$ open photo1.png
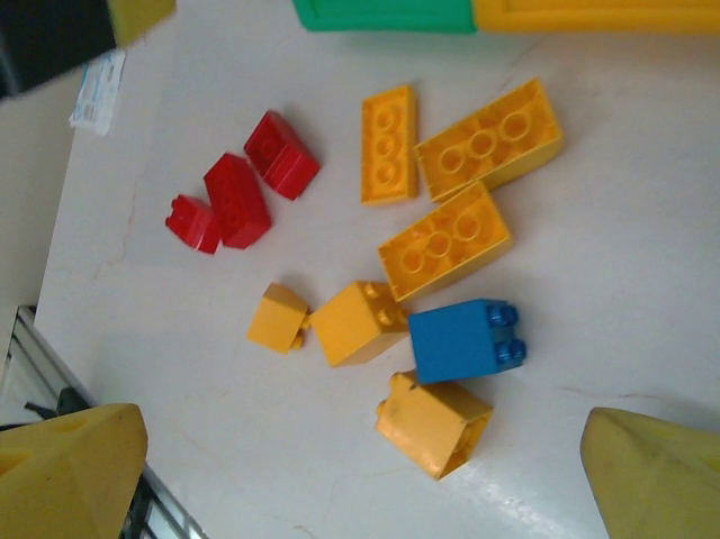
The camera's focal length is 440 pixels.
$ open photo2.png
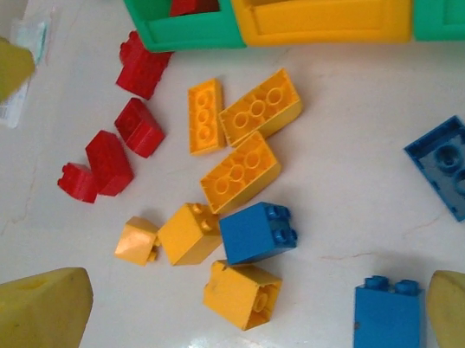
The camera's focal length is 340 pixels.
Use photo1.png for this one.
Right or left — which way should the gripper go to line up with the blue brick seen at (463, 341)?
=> right
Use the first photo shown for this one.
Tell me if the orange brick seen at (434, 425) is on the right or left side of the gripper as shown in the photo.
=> right
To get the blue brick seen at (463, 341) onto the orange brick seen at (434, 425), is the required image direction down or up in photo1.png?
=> down
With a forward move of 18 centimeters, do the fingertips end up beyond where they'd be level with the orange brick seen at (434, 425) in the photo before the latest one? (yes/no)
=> yes
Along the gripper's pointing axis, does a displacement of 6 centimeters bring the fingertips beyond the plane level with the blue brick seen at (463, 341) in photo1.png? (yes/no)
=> no
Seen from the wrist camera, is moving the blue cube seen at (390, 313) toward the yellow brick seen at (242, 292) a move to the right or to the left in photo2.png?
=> left
